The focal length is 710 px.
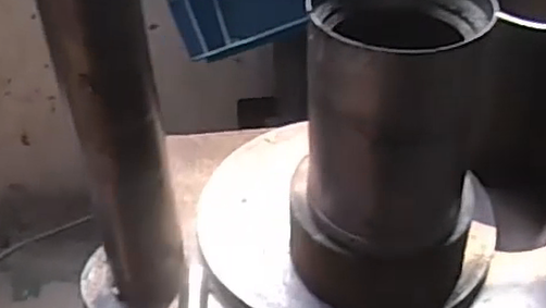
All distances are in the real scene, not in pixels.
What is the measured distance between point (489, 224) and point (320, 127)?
0.24 metres

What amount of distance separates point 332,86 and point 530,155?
0.32 m

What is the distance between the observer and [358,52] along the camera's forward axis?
41.6cm

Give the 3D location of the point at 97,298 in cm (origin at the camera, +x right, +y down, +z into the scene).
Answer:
(-14.7, 12.1, 59.9)

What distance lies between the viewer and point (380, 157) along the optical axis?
0.47 meters

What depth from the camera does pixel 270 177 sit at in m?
0.68

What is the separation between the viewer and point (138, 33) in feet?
1.53

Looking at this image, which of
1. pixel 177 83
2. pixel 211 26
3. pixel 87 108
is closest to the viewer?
pixel 87 108

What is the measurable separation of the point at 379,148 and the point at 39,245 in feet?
2.89

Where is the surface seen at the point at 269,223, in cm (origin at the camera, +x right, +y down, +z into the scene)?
(-0.3, 6.2, 62.9)

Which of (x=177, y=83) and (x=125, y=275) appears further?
(x=177, y=83)

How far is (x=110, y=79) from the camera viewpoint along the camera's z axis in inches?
18.17

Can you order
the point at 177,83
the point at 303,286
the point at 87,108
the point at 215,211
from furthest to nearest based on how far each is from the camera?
the point at 177,83
the point at 215,211
the point at 303,286
the point at 87,108

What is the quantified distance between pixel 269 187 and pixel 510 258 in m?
0.23

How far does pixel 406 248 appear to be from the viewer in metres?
0.49

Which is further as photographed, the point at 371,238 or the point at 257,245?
the point at 257,245

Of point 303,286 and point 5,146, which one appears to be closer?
point 303,286

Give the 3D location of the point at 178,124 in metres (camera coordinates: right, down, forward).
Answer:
(-0.160, -0.050, 1.208)

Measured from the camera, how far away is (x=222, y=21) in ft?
2.54

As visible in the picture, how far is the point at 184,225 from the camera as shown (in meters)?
0.65

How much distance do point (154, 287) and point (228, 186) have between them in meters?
0.13

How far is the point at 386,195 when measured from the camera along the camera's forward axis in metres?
0.48

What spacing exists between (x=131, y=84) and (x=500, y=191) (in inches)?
16.36
